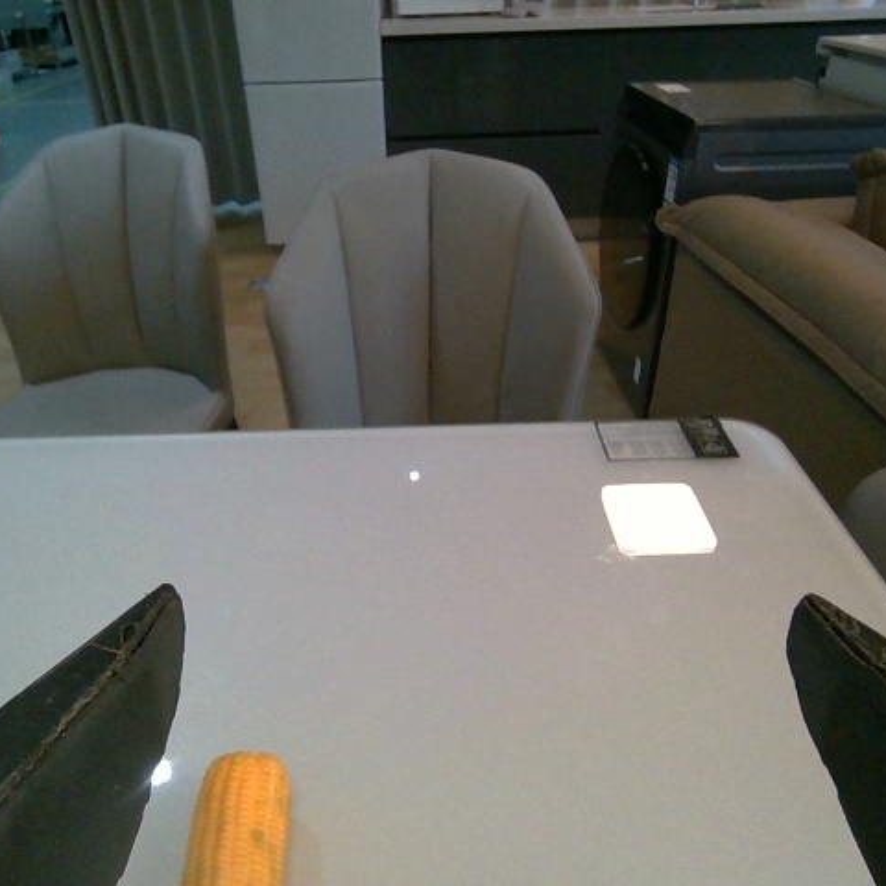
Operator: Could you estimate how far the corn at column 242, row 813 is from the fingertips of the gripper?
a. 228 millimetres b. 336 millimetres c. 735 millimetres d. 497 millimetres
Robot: b
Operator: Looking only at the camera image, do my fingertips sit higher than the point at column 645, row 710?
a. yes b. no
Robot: a
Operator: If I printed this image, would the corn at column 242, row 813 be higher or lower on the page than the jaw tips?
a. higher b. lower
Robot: b
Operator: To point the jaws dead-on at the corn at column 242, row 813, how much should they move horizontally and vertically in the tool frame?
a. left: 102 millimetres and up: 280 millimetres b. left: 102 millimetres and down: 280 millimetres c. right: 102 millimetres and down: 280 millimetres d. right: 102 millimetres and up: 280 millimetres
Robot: b
